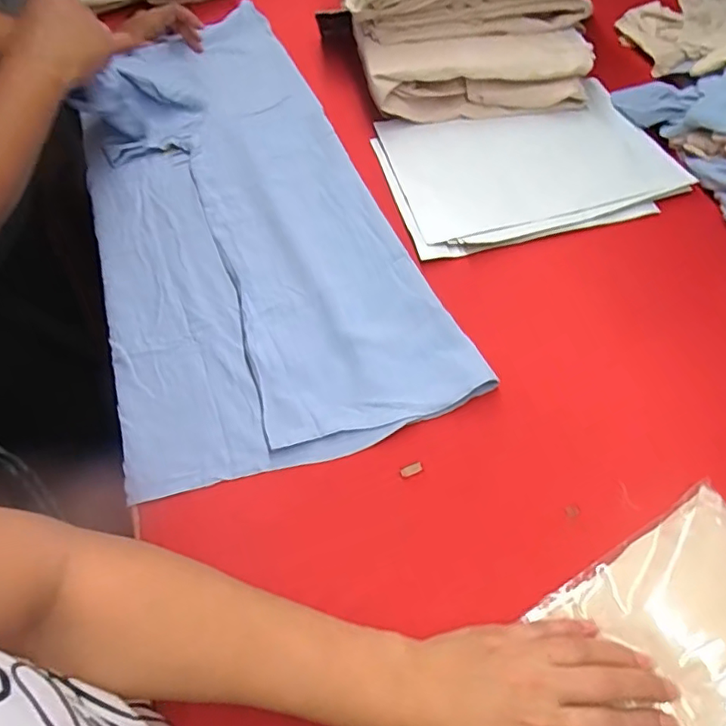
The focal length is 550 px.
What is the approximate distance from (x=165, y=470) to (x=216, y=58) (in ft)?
1.96

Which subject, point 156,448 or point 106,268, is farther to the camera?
point 106,268

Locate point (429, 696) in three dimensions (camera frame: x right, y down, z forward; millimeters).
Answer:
(37, 187, 310)

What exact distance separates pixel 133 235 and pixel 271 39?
38.5cm

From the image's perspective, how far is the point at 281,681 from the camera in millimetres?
295

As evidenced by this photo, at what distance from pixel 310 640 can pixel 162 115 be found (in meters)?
0.62

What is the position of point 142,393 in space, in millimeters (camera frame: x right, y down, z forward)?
(-194, 27, 487)

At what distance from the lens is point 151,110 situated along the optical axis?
2.181ft

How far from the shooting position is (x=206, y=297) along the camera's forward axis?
53.7 centimetres

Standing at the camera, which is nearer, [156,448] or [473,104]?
[156,448]

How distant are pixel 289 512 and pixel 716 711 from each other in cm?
29.4

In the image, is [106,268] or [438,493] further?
[106,268]

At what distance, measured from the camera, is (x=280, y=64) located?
2.451 feet

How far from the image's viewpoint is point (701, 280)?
51.2 cm

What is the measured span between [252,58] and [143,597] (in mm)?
716

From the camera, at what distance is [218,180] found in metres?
0.63

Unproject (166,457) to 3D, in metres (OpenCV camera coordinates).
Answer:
(-0.159, 0.076, 0.449)

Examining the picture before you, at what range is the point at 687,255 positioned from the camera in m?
0.53

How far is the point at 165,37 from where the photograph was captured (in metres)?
0.76

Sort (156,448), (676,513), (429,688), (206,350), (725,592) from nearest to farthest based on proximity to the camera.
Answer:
(429,688) → (725,592) → (676,513) → (156,448) → (206,350)

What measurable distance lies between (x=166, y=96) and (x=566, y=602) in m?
0.70

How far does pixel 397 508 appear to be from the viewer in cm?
42.5

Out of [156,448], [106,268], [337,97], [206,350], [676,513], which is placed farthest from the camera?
[337,97]
